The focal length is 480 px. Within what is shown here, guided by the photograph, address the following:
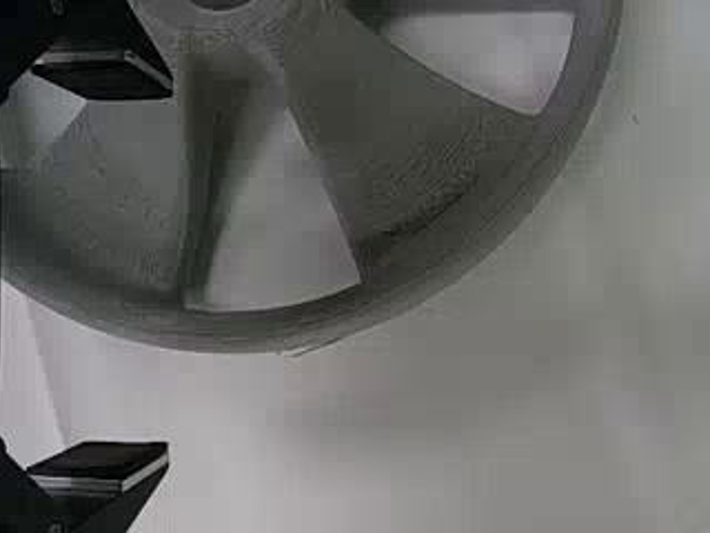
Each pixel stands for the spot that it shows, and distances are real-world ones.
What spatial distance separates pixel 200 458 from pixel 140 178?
0.402ft

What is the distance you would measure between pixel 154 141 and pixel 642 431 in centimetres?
23.4

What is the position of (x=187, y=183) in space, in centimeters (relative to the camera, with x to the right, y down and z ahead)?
(-7.0, -3.5, 20.9)

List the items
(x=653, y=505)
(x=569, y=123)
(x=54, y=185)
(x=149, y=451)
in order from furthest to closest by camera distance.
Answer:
1. (x=54, y=185)
2. (x=653, y=505)
3. (x=569, y=123)
4. (x=149, y=451)

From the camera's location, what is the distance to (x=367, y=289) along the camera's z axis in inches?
6.83

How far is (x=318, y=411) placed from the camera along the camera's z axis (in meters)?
0.21

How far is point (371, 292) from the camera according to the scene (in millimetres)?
173

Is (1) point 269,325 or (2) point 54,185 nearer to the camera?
(1) point 269,325

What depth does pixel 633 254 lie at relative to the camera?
0.628 feet

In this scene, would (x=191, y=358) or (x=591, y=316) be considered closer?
(x=591, y=316)

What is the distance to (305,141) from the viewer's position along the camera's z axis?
19.8 cm

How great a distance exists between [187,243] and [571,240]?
0.16 m

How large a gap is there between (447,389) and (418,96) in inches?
4.80

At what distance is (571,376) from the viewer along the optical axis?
0.629 ft

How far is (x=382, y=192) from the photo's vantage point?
7.61 inches

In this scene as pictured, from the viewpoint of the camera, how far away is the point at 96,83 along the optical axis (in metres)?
0.14

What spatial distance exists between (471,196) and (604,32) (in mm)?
73

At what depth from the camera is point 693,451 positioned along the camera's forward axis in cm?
18.1

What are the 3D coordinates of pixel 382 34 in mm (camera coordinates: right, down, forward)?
(13, -104, 216)

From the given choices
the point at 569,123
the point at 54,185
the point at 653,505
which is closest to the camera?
the point at 569,123

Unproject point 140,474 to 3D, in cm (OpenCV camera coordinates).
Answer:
(-5.6, 5.4, 13.0)

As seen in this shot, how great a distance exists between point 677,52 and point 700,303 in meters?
0.11
